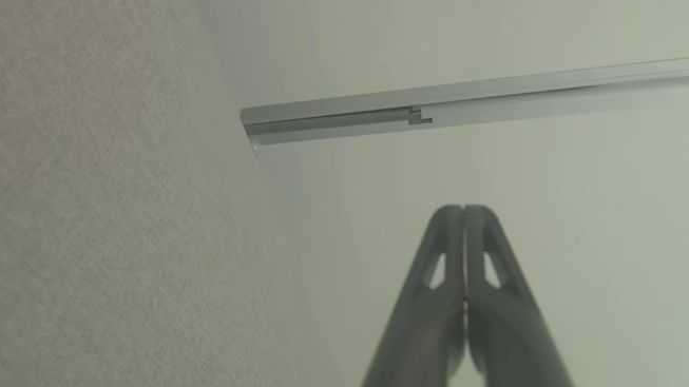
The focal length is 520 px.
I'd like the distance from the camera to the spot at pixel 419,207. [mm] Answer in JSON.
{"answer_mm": 839}
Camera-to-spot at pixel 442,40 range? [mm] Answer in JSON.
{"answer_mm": 660}
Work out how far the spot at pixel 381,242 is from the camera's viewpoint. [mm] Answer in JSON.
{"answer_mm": 896}
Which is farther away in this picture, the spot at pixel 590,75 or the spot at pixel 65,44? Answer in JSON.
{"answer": "spot at pixel 590,75"}
